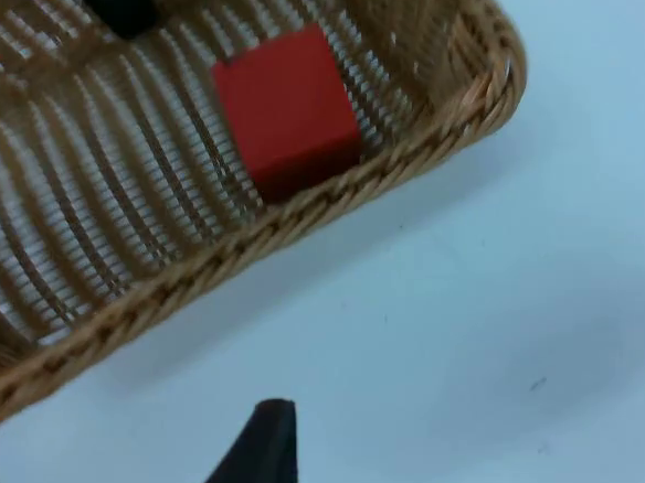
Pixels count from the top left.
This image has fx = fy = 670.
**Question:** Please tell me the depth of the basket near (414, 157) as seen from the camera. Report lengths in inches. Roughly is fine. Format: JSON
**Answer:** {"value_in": 12}

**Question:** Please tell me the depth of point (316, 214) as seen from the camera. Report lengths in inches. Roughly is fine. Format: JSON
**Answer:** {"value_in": 12}

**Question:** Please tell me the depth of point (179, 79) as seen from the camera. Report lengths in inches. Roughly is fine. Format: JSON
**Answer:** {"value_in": 19}

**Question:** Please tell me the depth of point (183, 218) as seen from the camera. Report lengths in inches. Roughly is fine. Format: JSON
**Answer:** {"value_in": 18}

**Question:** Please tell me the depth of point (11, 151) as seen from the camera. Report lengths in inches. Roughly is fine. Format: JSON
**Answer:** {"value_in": 19}

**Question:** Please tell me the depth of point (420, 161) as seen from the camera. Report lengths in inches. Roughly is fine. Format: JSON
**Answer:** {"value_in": 12}

